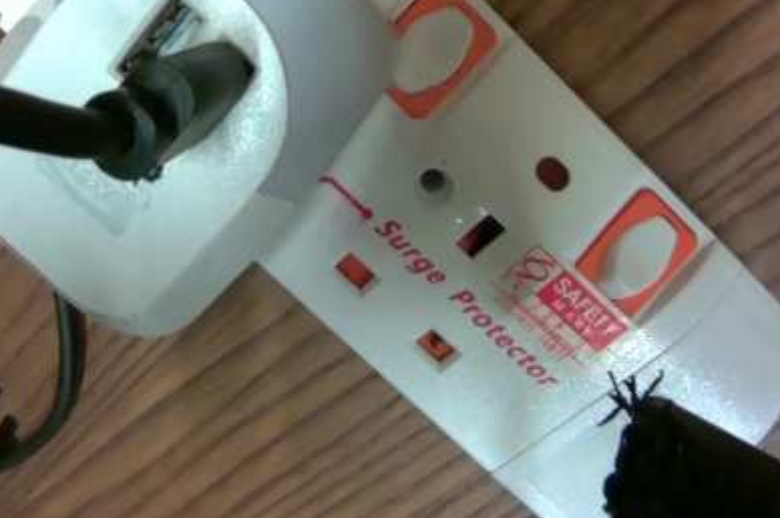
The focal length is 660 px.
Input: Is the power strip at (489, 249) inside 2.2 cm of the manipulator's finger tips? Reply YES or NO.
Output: NO
